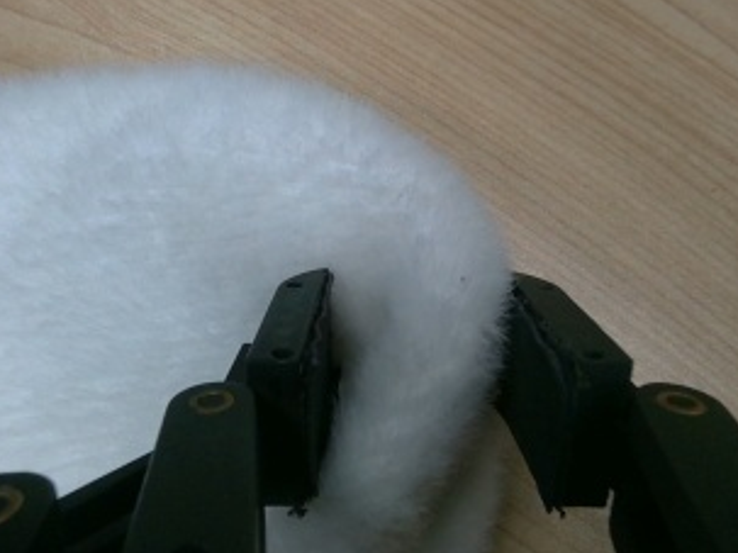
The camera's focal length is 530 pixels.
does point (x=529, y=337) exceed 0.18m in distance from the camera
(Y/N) N
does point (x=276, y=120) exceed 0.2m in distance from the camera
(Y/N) N
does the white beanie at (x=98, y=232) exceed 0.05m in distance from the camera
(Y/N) Y
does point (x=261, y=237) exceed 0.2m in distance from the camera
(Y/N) N
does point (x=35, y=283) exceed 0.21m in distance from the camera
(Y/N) N
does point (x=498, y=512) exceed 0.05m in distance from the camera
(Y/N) Y
